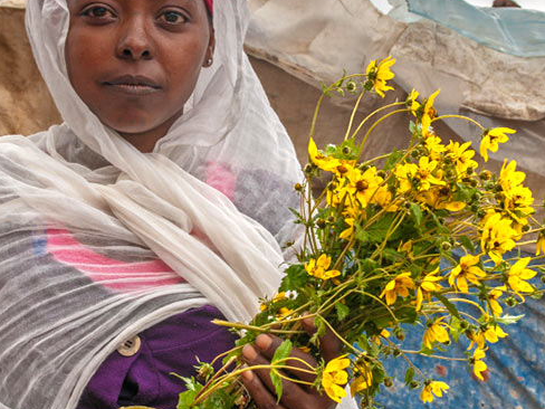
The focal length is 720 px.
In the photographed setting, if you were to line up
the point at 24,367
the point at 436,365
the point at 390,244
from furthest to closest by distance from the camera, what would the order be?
the point at 436,365 → the point at 24,367 → the point at 390,244

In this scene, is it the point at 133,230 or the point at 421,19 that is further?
the point at 421,19

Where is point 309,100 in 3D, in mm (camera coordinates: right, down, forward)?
(201, -564, 3884)

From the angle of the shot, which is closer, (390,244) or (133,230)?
(390,244)

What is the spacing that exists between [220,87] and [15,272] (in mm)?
612

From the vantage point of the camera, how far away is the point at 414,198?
1.03m

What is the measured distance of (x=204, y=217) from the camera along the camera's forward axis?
144 centimetres

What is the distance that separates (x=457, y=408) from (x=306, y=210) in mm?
1893

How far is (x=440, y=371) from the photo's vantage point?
342 cm

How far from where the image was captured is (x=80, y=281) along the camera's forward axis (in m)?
1.37

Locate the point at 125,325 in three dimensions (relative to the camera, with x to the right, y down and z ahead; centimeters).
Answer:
(-27, 22, 132)

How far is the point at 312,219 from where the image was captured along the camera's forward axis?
3.65 ft

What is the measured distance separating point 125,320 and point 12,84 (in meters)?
3.03

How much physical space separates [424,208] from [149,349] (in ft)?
1.97

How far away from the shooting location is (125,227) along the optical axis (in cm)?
143

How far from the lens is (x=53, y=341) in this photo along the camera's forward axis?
1.33 m

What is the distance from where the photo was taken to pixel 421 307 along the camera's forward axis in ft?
3.49

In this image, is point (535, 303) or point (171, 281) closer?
point (171, 281)

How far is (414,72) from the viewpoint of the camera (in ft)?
12.2

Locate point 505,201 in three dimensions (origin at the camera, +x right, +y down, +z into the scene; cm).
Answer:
(32, 0, 100)

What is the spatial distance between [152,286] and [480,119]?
8.86ft

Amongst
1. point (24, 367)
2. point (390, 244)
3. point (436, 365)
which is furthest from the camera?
point (436, 365)

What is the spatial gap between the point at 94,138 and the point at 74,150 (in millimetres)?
122
